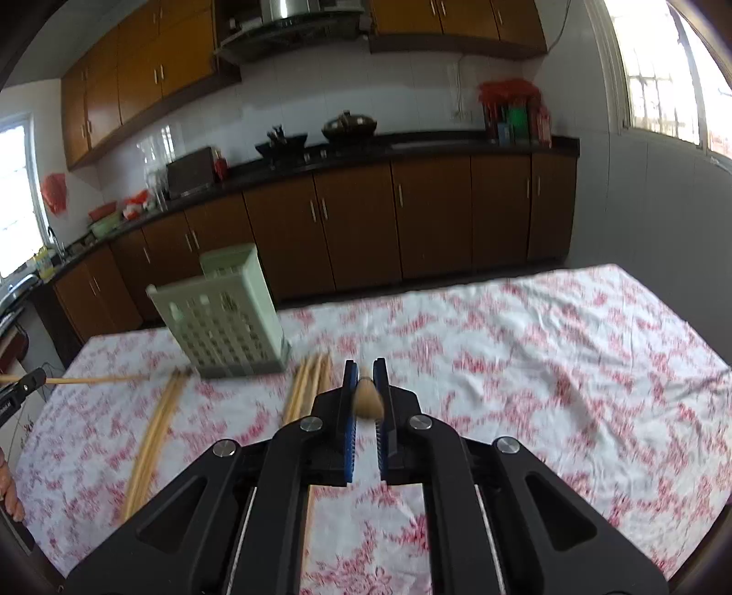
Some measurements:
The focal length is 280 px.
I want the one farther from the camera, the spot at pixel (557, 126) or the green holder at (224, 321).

Between the green holder at (224, 321) and the spot at pixel (557, 126), the one that lies farther from the camera is the spot at pixel (557, 126).

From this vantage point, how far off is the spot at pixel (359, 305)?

The spot at pixel (359, 305) appears at a camera distance of 0.42 m.

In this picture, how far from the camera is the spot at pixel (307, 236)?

Looking through the camera, the spot at pixel (307, 236) is about 1.42 m away.

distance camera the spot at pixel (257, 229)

The spot at pixel (257, 229) appears at a camera distance of 1.38 m.

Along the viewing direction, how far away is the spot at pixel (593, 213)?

By my estimate, the spot at pixel (593, 213) is 1.20 m from the camera.

